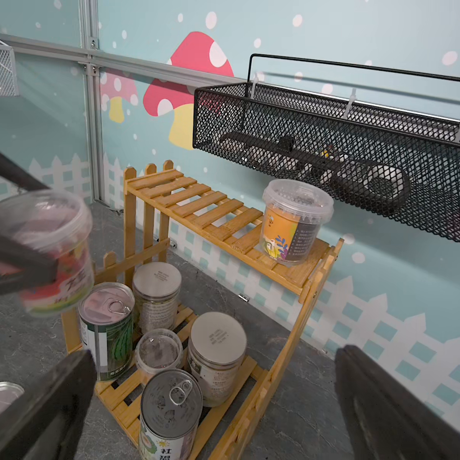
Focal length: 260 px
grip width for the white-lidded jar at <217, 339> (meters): 0.08
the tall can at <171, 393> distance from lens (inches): 13
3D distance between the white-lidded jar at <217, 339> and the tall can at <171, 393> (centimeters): 9
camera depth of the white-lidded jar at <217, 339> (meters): 0.37
